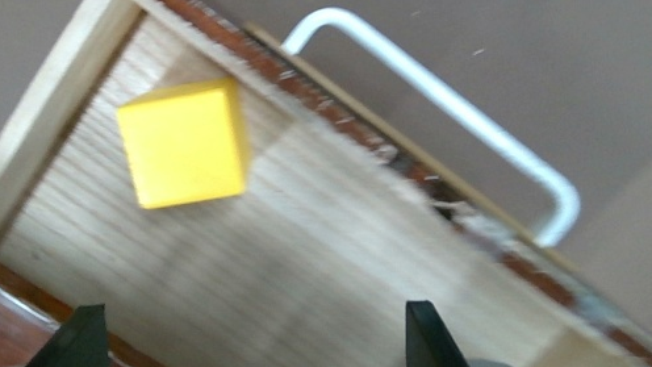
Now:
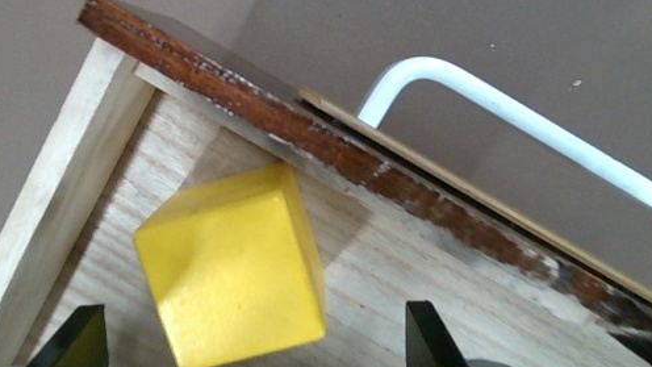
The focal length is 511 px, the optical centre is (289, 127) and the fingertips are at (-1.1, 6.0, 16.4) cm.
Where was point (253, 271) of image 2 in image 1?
[199, 143]
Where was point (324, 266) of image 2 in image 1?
[253, 157]
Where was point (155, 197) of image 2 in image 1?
[132, 93]
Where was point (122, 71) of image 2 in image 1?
out of view
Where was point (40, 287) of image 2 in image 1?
[39, 149]
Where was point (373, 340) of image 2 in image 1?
[285, 216]
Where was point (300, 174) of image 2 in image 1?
[242, 87]
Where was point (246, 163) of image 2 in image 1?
[203, 75]
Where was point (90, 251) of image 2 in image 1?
[78, 130]
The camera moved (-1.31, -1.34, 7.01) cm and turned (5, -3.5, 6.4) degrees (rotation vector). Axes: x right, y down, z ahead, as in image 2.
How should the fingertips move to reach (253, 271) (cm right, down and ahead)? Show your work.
In image 1: (199, 143)
Lens distortion: small
Corrected for the turn = (199, 143) rotated by (-5, 3.5, -6.4) degrees = (235, 196)
Parallax in y = 196 - 271 = -75 px
Pixels from centre = 196 - 127 = 69 px
Depth = (focal length · move down - pixels from centre · move ahead) / parallax = (511 · (-1.34) - 69 · 7.01) / (-75) = (-684.74 - 483.69) / (-75) = -1168.43 / (-75) = 15.6 cm
Right of the camera = (x - centre x) · depth / focal length = (253 - 289) · 15.6 / 511 = -1.1 cm
Down from the camera = (y - centre y) · depth / focal length = (271 - 127) · 15.6 / 511 = 4.4 cm
Offset = (right, down, depth) - fingertips = (-1.1, 4.4, 15.6) - (-1.1, 6.0, 16.4) = (0.0, -1.6, -0.8) cm
Between the fingers? maybe
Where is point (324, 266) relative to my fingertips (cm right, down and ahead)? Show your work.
In image 1: (253, 157)
Lens distortion: small
Corrected for the turn = (253, 157) rotated by (-5, 3.5, -6.4) degrees = (290, 204)
Parallax in y = 204 - 266 = -62 px
Pixels from centre = 204 - 127 = 77 px
Depth = (focal length · move down - pixels from centre · move ahead) / parallax = (511 · (-1.34) - 77 · 7.01) / (-62) = (-684.74 - 539.77) / (-62) = -1224.51 / (-62) = 19.8 cm
Right of the camera = (x - centre x) · depth / focal length = (324 - 289) · 19.8 / 511 = 1.4 cm
Down from the camera = (y - centre y) · depth / focal length = (266 - 127) · 19.8 / 511 = 5.4 cm
Offset = (right, down, depth) - fingertips = (1.4, 5.4, 19.8) - (-1.1, 6.0, 16.4) = (2.5, -0.6, 3.4) cm
Between the fingers? no
